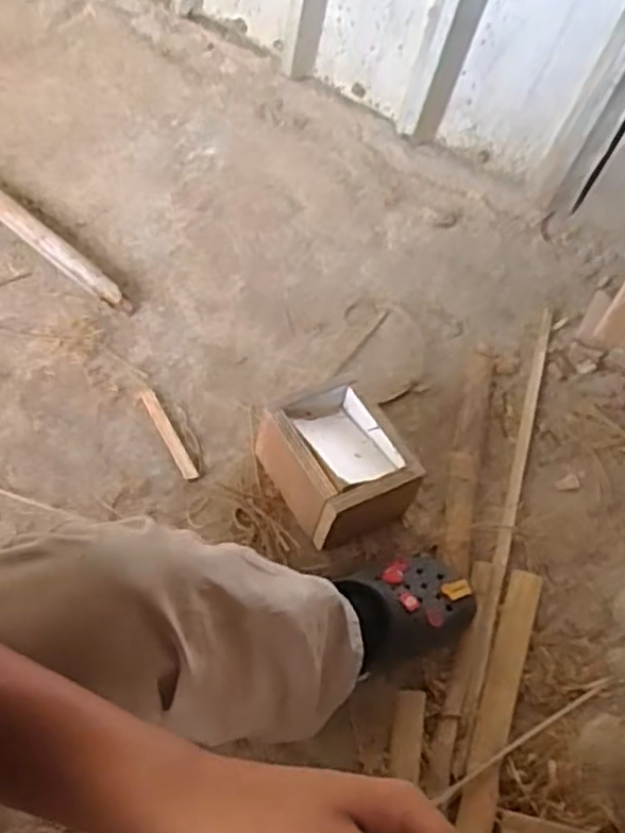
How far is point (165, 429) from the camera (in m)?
0.977
